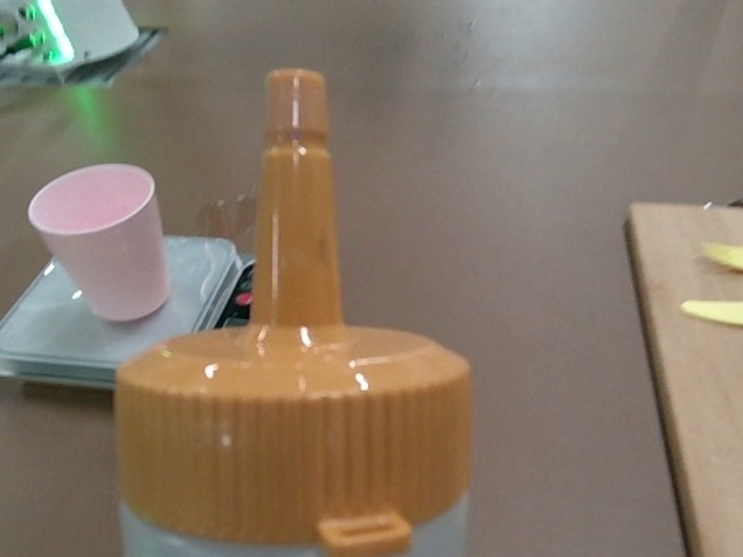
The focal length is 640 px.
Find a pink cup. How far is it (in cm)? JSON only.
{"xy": [99, 250], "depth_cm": 38.2}
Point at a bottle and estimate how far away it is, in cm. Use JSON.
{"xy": [298, 440], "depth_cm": 6.8}
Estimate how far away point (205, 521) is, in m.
0.070
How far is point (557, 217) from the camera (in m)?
0.563
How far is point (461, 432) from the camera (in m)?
0.290
